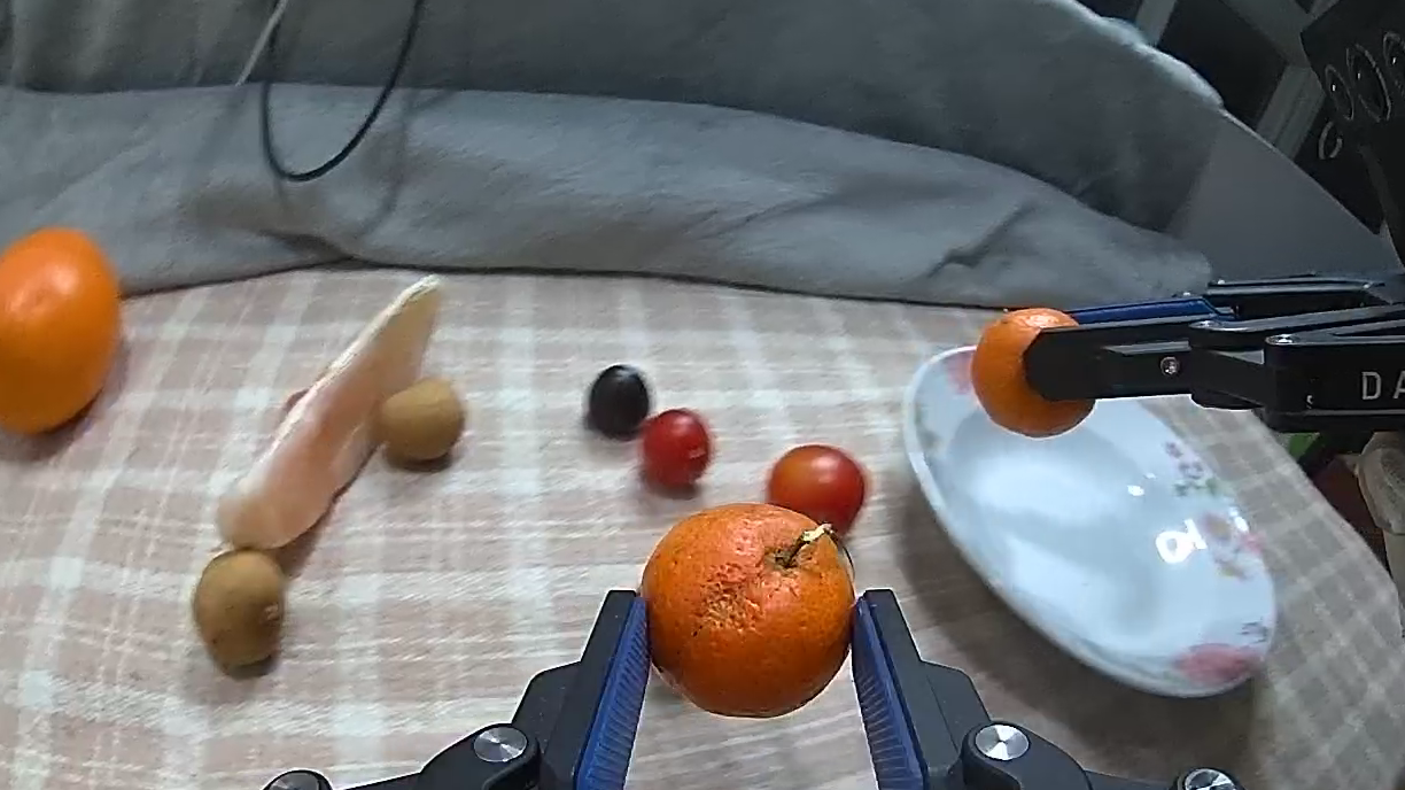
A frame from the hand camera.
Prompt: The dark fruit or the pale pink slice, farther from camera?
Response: It would be the dark fruit.

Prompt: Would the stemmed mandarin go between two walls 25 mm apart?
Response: No.

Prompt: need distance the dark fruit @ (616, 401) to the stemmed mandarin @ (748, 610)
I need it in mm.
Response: Around 132 mm.

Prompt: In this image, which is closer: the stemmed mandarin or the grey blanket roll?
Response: The stemmed mandarin sits closer.

